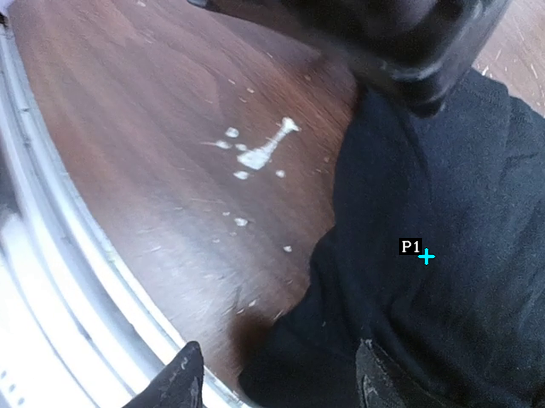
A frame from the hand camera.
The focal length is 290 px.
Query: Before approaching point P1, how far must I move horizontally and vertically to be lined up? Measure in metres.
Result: right: 0.069 m, then up: 0.015 m
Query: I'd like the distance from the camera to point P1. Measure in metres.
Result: ~0.123 m
